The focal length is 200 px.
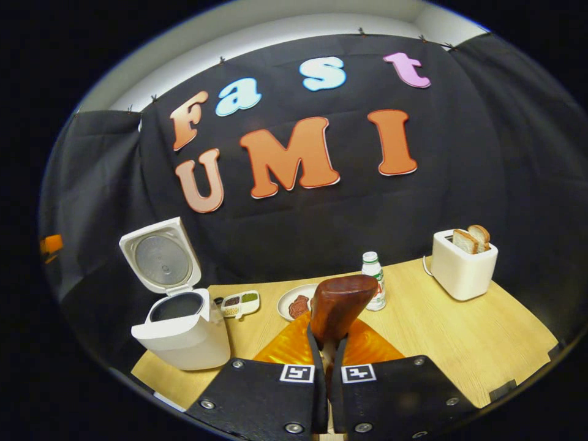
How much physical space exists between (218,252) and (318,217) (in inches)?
21.78

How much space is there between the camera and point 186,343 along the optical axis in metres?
0.272

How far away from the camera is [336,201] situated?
72.3 cm

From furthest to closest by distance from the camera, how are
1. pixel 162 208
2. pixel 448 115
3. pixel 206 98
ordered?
pixel 162 208, pixel 206 98, pixel 448 115

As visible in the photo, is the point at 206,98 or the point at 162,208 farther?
the point at 162,208

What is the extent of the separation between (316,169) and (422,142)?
0.453m

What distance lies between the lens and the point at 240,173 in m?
0.793

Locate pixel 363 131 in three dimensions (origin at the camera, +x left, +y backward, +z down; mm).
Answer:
(-249, -638, -387)

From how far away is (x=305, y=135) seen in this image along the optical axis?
2.218ft

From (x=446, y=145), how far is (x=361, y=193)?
18.04 inches

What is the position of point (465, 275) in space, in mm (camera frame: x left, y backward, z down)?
(-377, -295, 141)

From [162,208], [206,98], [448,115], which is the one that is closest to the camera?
[448,115]

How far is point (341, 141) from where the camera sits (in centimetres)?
66.1

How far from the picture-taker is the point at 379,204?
69.1 cm

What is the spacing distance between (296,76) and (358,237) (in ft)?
2.726

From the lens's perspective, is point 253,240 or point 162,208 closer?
point 253,240

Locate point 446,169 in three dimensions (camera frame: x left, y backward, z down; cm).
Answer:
(-61.0, -59.3, -24.4)

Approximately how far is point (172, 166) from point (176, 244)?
2.139 feet

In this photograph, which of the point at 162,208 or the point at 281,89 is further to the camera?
the point at 162,208

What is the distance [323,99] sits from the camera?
635 mm

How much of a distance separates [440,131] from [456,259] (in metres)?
0.619

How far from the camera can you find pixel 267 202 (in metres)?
0.792

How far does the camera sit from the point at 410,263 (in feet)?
1.968
